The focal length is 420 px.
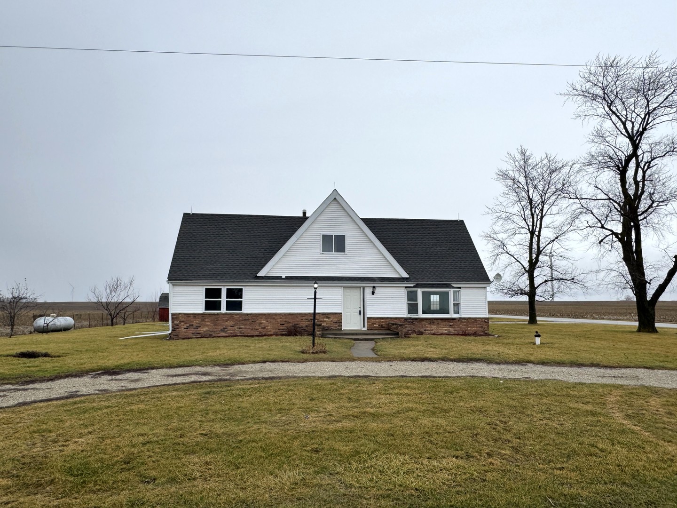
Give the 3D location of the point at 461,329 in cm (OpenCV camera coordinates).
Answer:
(682, 414, 2345)

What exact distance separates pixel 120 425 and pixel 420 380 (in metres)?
6.77

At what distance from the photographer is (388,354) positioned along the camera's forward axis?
1566 centimetres

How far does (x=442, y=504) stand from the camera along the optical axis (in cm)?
482

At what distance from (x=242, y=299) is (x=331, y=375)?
12.0 meters

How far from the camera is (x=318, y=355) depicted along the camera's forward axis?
1528 cm

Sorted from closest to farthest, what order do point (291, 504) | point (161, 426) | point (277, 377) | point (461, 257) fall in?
point (291, 504)
point (161, 426)
point (277, 377)
point (461, 257)

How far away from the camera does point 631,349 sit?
17625 mm

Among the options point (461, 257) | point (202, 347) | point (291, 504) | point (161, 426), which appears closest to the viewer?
point (291, 504)

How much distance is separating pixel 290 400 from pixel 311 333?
533 inches

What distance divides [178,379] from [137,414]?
3384mm

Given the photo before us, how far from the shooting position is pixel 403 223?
28.6 m

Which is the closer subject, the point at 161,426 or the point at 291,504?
the point at 291,504

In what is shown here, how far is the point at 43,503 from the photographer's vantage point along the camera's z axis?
473cm

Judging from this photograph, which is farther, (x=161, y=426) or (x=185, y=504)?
(x=161, y=426)

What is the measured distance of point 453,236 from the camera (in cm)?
2786

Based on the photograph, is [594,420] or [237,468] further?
[594,420]

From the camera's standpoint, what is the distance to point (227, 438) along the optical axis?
665 centimetres

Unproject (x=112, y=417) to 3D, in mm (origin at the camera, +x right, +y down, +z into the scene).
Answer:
(-4041, 2925, 7578)

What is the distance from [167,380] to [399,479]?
25.1 feet

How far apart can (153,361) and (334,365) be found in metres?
5.96

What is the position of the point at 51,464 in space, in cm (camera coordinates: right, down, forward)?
(-386, 282, 570)

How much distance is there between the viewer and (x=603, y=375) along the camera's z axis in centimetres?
1205
